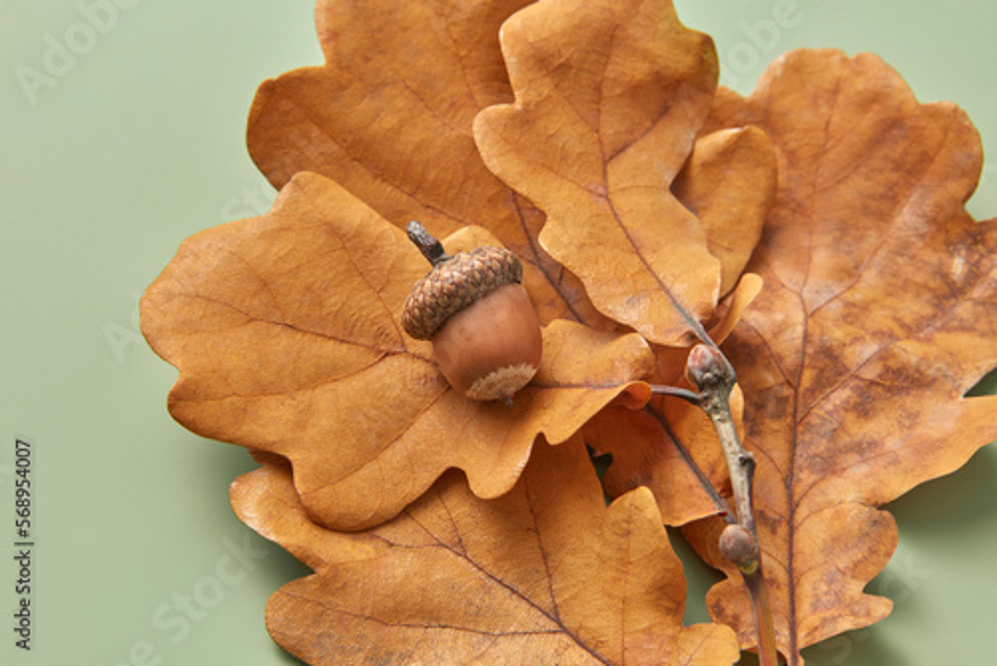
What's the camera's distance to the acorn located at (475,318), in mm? 219 mm
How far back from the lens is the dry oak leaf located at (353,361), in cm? 22.6 cm
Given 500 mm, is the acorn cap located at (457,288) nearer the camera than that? yes
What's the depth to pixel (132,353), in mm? 250 mm
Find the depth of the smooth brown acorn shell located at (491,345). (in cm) 21.8 cm
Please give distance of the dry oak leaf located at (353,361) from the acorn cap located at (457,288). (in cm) 2.0 cm
